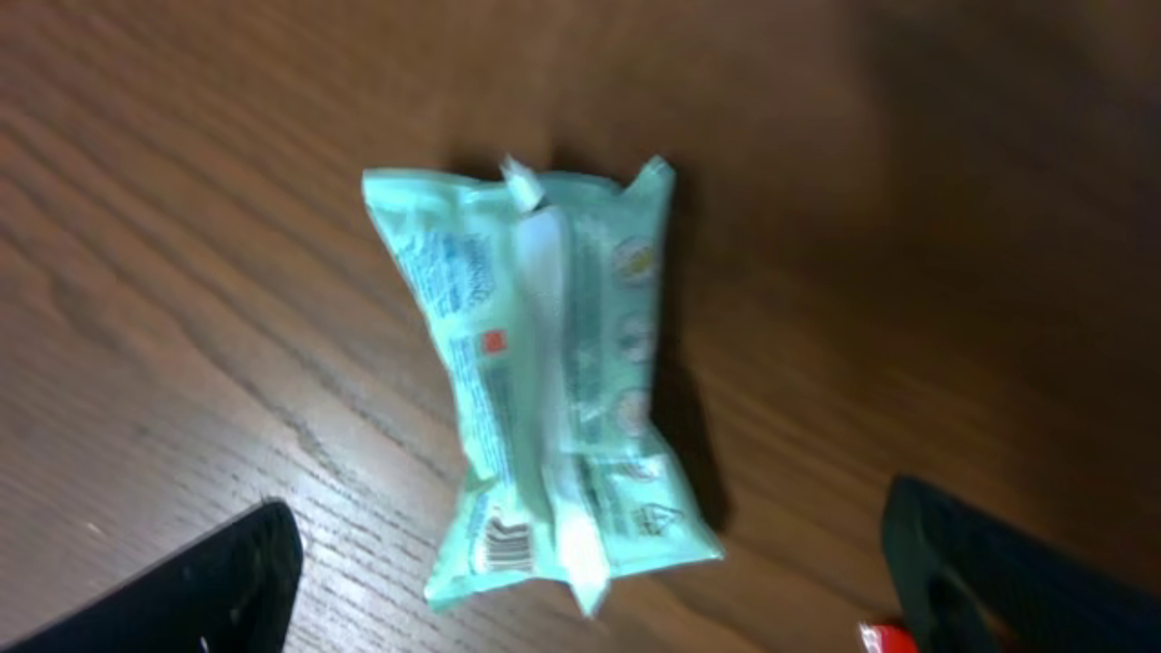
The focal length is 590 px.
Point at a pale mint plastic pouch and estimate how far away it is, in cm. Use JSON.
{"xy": [526, 253], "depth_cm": 15.0}
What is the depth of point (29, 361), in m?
0.192
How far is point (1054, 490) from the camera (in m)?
0.188
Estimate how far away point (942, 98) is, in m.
0.185
